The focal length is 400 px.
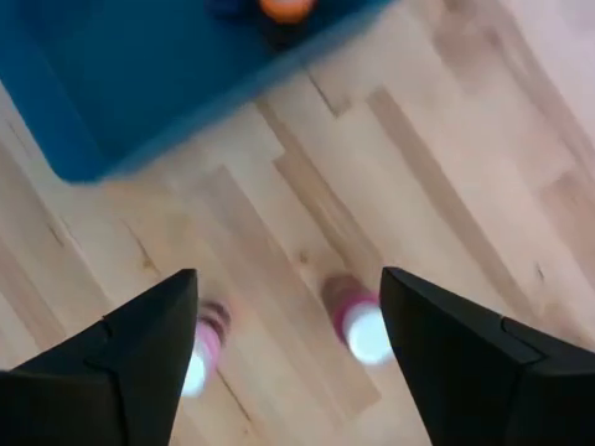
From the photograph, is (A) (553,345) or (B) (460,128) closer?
(A) (553,345)

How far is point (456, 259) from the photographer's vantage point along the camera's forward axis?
313 mm

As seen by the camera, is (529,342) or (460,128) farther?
(460,128)

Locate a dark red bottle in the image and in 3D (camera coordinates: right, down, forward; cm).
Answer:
(363,328), at (3.4, 5.4, 21.1)

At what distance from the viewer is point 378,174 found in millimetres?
307

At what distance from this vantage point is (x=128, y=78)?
294 millimetres

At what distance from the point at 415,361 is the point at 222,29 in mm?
281

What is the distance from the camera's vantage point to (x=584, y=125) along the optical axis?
0.312 m

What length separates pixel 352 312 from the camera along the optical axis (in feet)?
0.737

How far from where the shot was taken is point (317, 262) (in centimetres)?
30.8

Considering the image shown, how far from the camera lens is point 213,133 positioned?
11.80 inches

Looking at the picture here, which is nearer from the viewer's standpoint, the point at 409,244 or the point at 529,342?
the point at 529,342

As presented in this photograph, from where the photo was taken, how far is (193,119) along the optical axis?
0.244 meters

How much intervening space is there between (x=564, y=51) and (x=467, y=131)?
89 mm

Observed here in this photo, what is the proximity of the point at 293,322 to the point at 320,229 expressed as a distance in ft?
0.243

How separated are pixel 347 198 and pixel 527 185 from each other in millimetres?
132

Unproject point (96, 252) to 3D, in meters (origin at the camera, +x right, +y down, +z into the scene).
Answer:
(-0.156, 0.023, 0.299)

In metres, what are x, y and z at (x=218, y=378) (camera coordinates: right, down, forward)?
(-0.062, 0.121, 0.309)
